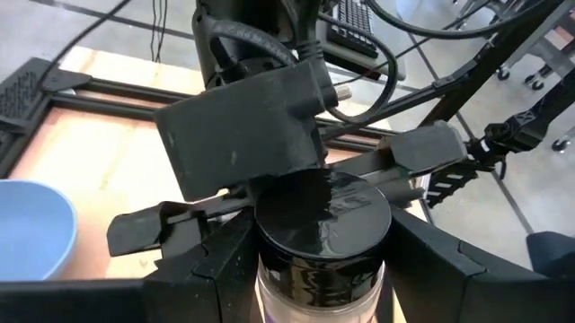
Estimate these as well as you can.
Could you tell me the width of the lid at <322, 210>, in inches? 1.4 in.
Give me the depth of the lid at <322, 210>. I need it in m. 0.092 m.
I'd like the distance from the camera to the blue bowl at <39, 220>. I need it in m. 0.357 m.
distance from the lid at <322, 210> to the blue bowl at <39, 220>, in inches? 16.5 in.
